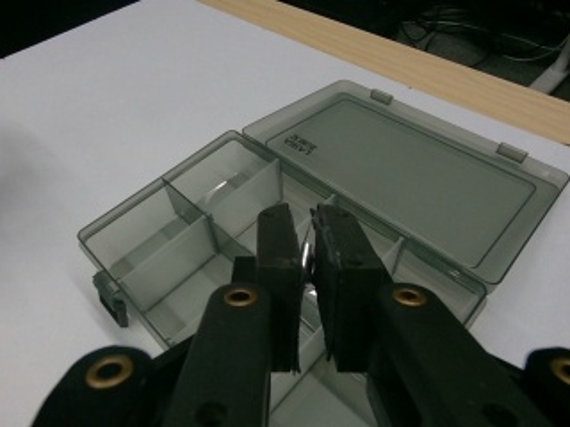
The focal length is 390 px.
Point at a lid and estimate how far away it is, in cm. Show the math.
Position in the image: (460, 191)
Endpoints: (310, 95), (532, 233)
Span in the image = √((532 − 310)² + (233 − 95)²) = 261 px
Real span ≈ 20.2 cm
Distance from the camera = focal length × real span ÷ span in the image = 390 × 20.2 ÷ 261 = 30.2 cm
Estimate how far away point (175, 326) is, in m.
0.236
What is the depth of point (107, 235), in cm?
24.8
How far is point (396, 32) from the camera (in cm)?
168.6
